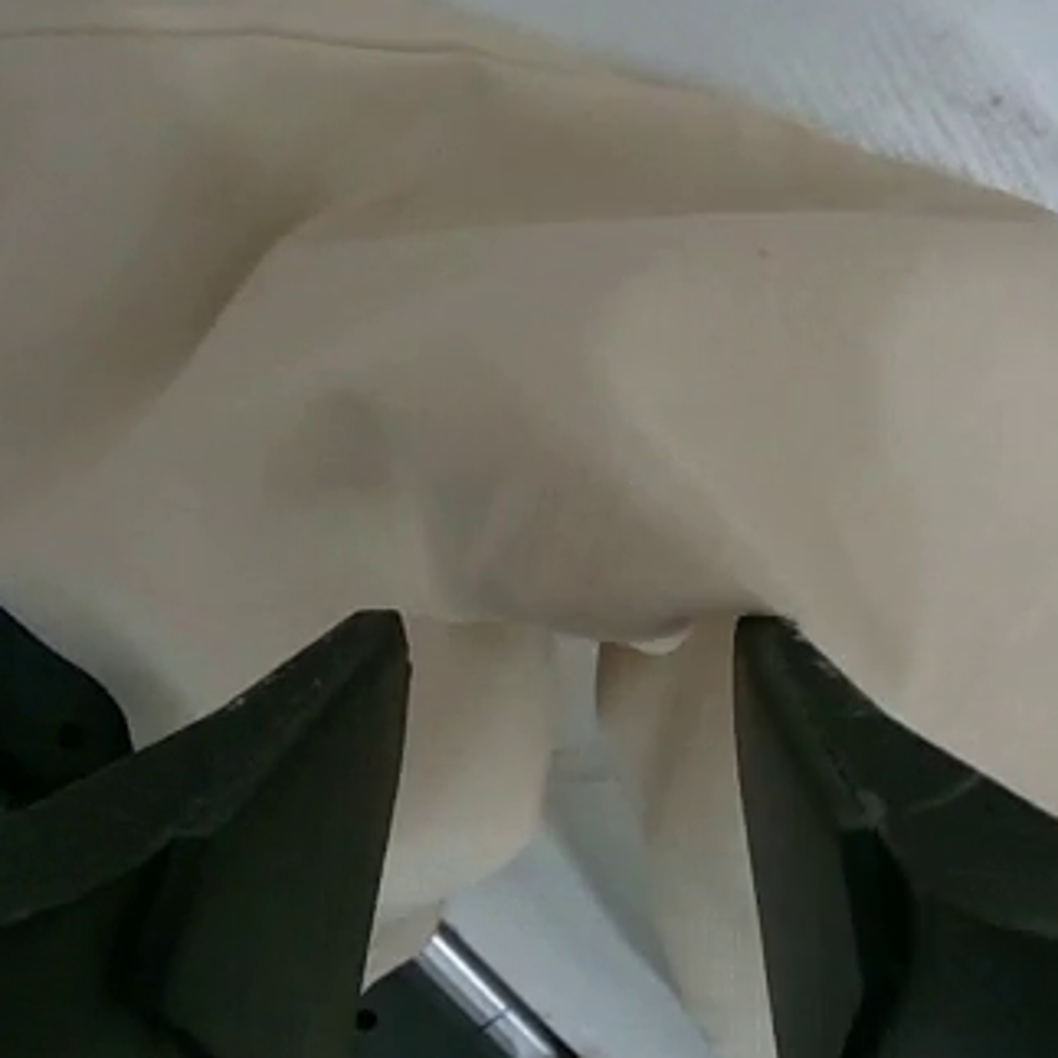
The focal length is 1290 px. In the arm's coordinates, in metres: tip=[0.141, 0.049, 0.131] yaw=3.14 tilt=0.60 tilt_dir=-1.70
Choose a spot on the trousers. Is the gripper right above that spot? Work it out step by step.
Trousers: at (663, 388)
Where the gripper would land: (573, 517)
Gap right in the picture ≈ 0.015 m
Gap up in the picture ≈ 0.017 m
Picture right, in the arm's axes = (cos(yaw), sin(yaw)) = (cos(3.14), sin(3.14)) = (-1.000, 0.002)
Picture up, in the arm's axes = (-sin(yaw), cos(yaw)) = (-0.002, -1.000)
Move = gap right * picture right + gap up * picture up = 0.015 * (-1.000, 0.002) + 0.017 * (-0.002, -1.000) = (-0.015, -0.017) m
Goal = tip + move = (0.141, 0.049) + (-0.015, -0.017) = (0.126, 0.032) m
Distance to move = sqrt((-0.015)^2 + (-0.017)^2) = 0.023 m
Lined up (within 0.02 m)? 0.023 >= 0.02, so no
